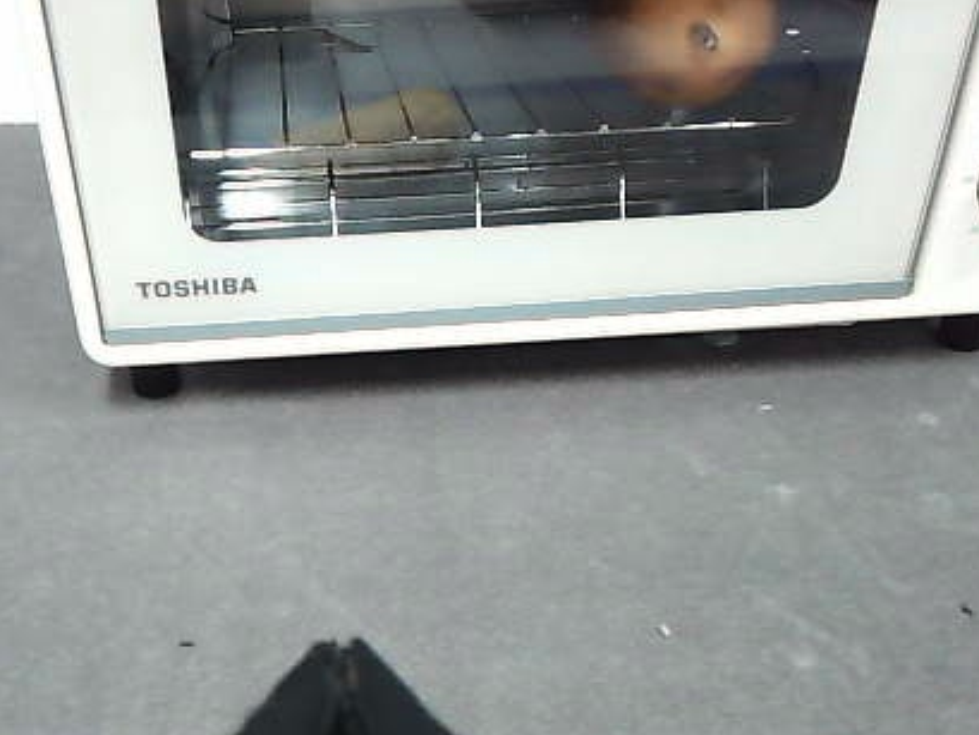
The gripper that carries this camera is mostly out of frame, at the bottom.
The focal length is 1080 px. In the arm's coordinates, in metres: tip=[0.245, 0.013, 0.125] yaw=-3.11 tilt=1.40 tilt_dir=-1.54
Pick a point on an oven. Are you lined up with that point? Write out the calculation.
Oven: at (769, 156)
Going straight down, the gripper lands: below the picture
Gap right in the picture ≈ 0.143 m
Gap up in the picture ≈ 0.273 m
Picture right, in the arm's axes = (cos(yaw), sin(yaw)) = (cos(-3.11), sin(-3.11)) = (-1.000, -0.032)
Picture up, in the arm's axes = (-sin(yaw), cos(yaw)) = (0.032, -1.000)
Move = gap right × picture right + gap up × picture up = 0.143 × (-1.000, -0.032) + 0.273 × (0.032, -1.000) = (-0.134, -0.278) m
New position = tip + move = (0.245, 0.013) + (-0.134, -0.278) = (0.111, -0.265) m
Length of the move = √((-0.134)² + (-0.278)²) = 0.309 m
Lined up (within 0.02 m)? 0.309 ≥ 0.02, so no
